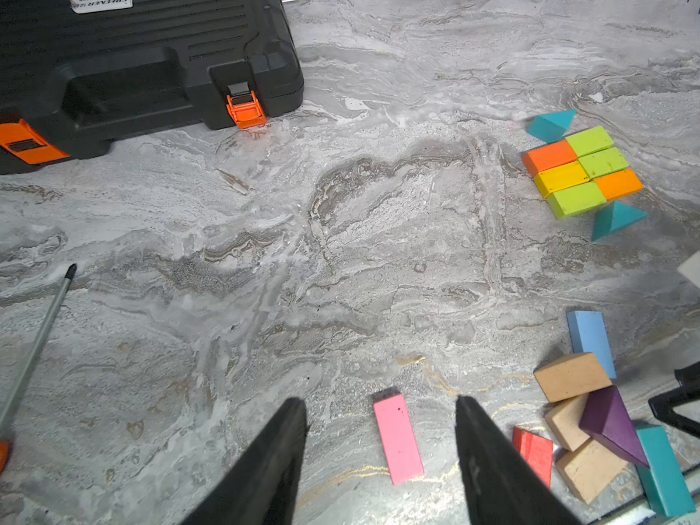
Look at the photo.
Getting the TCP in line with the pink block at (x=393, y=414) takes 1 cm right and 16 cm down.
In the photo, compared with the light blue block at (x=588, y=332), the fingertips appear lower.
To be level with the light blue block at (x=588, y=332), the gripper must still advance 17 cm.
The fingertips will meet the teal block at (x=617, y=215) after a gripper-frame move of 26 cm right, 3 cm down and 25 cm forward.
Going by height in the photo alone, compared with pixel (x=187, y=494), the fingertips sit higher.
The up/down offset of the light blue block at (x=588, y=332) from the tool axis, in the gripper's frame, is 12 cm down.
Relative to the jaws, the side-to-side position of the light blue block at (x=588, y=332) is 21 cm right.
